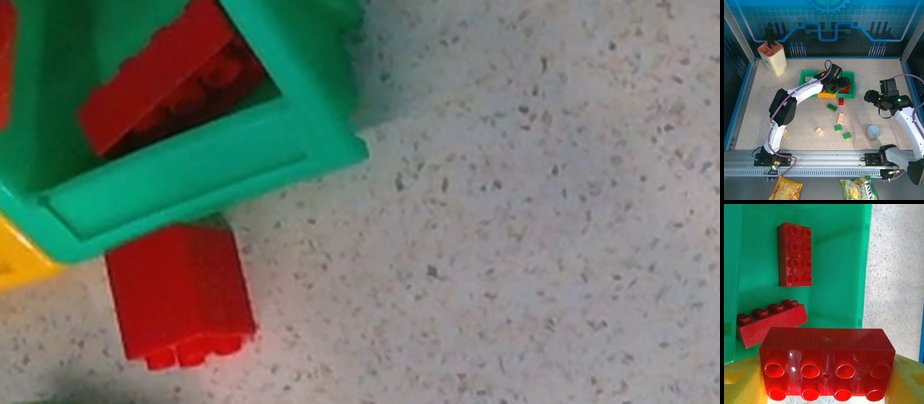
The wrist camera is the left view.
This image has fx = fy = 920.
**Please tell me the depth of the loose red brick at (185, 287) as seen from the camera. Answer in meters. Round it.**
0.29

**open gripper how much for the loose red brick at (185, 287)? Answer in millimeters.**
43

